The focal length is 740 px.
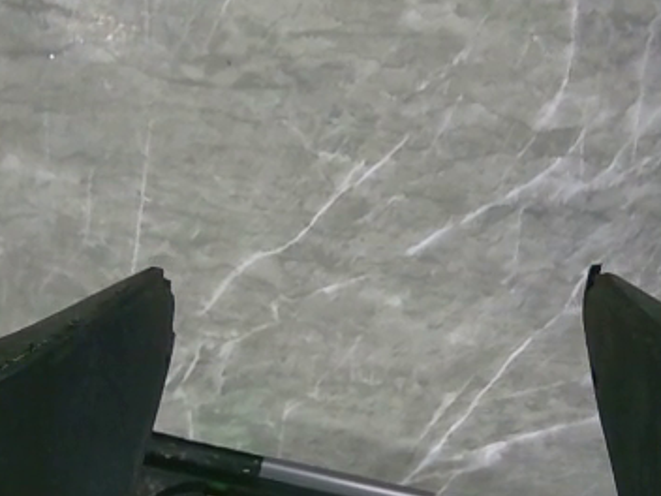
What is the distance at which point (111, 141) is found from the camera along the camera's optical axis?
1.062ft

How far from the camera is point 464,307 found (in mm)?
356

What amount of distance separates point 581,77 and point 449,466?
0.22 meters

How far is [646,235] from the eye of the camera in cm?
33.3

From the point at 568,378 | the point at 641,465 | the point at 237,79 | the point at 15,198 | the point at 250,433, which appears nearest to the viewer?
the point at 641,465

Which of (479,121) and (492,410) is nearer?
(479,121)

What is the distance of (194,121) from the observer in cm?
31.7

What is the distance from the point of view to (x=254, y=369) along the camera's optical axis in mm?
379

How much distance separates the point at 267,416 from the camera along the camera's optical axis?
0.39 metres

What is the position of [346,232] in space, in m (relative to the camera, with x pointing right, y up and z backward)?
(0.008, 0.008, -0.339)

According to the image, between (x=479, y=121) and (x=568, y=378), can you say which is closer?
(x=479, y=121)

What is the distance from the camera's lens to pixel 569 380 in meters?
0.37

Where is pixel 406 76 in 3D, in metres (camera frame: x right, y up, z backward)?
(0.032, 0.072, -0.303)

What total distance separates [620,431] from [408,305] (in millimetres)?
237

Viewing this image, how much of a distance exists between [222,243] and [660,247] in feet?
0.67

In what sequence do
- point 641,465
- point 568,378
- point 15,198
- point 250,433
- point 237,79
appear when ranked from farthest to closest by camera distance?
point 250,433, point 568,378, point 15,198, point 237,79, point 641,465

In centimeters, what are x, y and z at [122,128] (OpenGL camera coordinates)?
(-8.8, 5.1, -32.1)

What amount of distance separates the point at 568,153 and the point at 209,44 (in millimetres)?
160

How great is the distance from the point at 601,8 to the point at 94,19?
20.4cm

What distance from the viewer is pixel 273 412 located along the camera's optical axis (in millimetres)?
391

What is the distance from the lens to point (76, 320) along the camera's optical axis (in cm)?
11.6

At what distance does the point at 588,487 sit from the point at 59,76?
0.34 metres

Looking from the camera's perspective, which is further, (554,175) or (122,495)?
(554,175)
